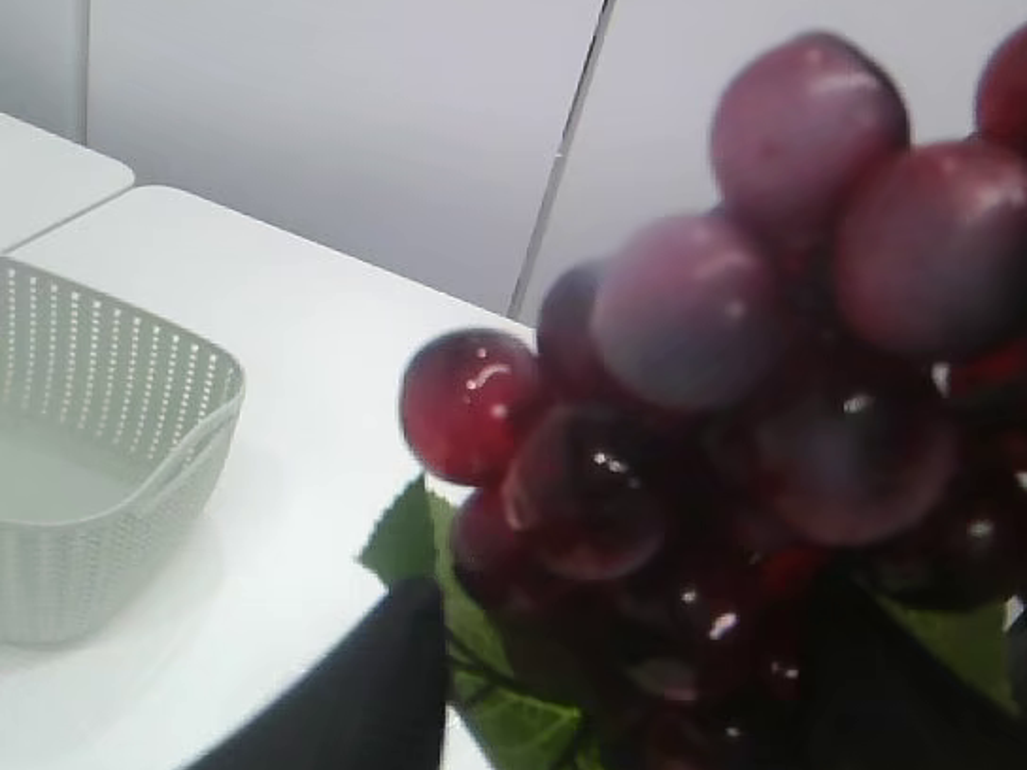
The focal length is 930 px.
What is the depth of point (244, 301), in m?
0.653
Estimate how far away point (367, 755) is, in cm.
8.5
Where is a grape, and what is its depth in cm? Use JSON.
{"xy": [946, 257], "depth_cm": 8.0}
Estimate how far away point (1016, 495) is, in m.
0.098
